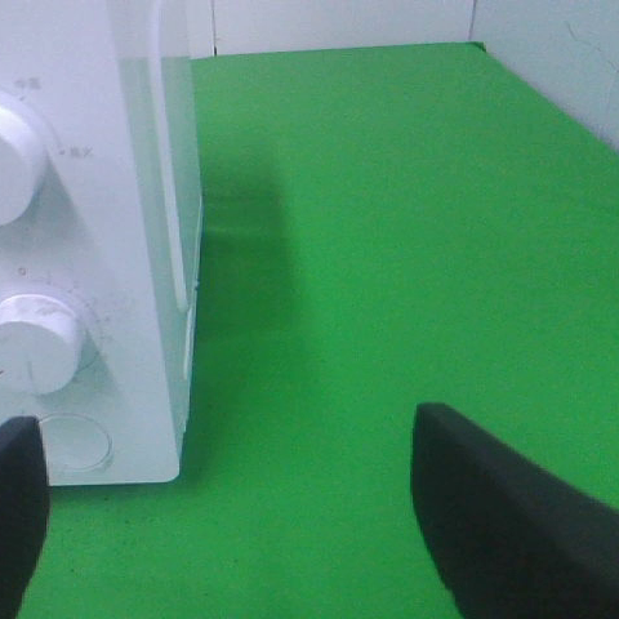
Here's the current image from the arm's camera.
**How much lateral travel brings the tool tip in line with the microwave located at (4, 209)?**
6.7 centimeters left

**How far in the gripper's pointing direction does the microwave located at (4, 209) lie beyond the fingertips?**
approx. 10.3 centimeters

